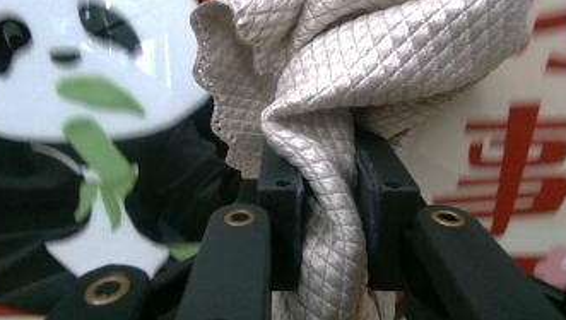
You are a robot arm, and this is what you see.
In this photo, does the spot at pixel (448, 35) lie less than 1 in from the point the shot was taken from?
No.

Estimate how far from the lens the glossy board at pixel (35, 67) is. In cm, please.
About 11.3 cm.

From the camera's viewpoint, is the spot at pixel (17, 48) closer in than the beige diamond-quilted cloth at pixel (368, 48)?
No.

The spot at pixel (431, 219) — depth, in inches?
Approximately 2.8 in.

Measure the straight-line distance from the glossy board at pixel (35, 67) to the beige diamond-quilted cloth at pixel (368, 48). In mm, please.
Best guess: 102 mm.

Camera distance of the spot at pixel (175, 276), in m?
Close to 0.068 m.

